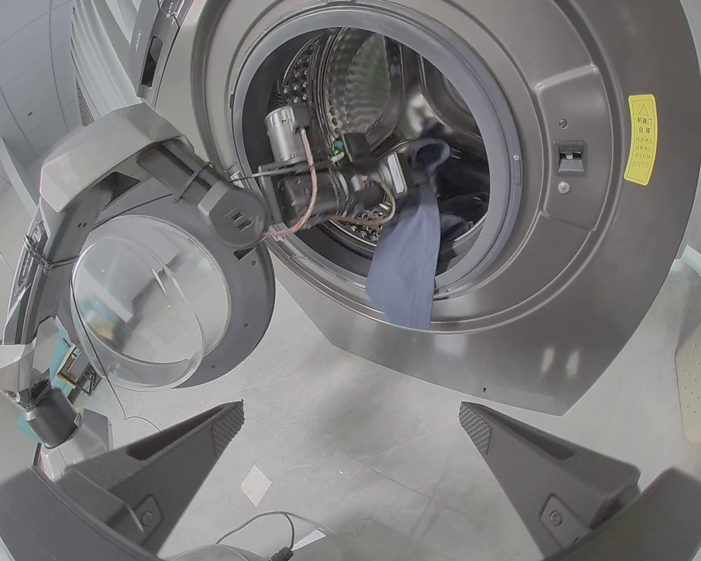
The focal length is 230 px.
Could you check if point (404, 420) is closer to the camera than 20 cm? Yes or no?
no
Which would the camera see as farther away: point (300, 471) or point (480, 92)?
point (300, 471)
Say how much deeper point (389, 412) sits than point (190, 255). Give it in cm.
16.6 cm
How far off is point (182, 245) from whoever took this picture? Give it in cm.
30.6 cm
